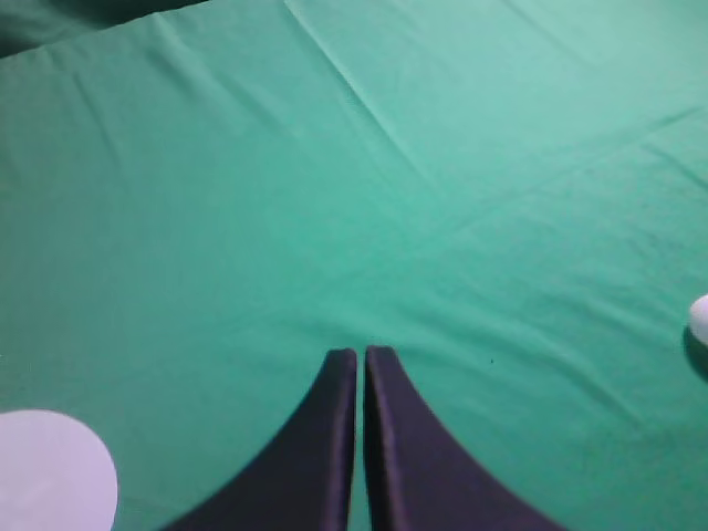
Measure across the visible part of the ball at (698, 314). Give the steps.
Physical size ≈ 2.9 cm
Edge pixels: (698, 299), (698, 340)
Apparent size = 340 - 299 = 41 px
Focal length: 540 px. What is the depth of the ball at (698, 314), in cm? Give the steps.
Depth = focal length · physical size / apparent size = 540 · 2.9 / 41 = 38.2 cm
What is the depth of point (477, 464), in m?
0.076
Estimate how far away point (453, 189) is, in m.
0.462
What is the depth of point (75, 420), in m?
0.347
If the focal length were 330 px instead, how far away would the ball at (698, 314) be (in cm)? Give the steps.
Depth = focal length · physical size / apparent size = 330 · 2.9 / 41 = 23.3 cm
